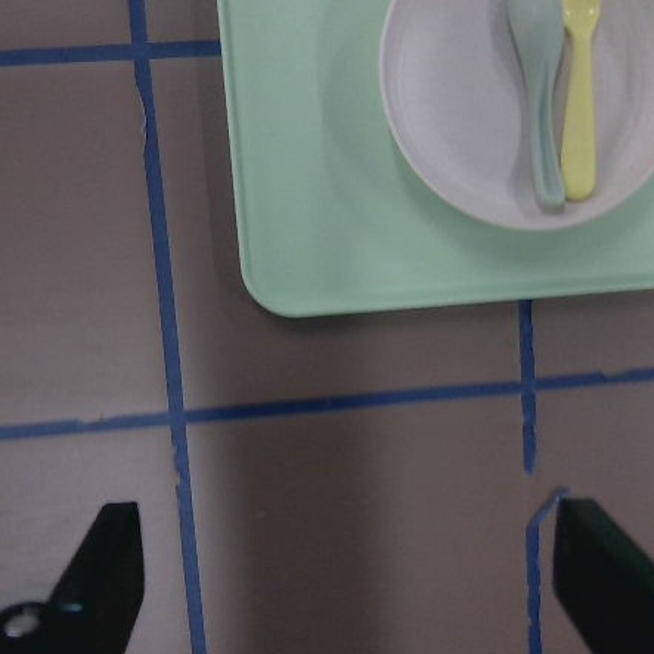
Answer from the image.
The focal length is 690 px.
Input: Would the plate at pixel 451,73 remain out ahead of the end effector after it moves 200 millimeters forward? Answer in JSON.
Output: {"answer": true}
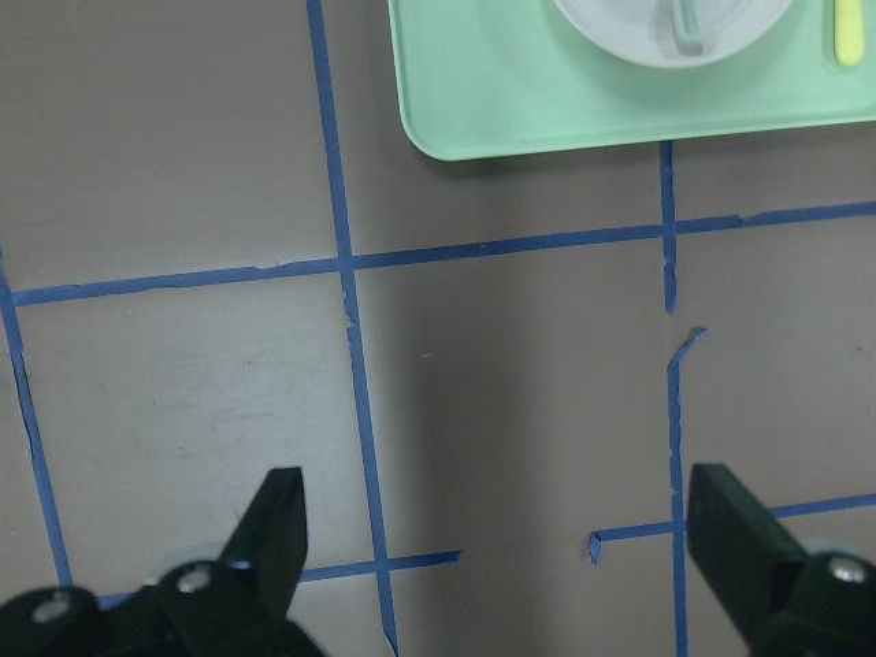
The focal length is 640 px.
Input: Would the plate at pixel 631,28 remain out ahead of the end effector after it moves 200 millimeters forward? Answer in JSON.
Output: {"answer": true}
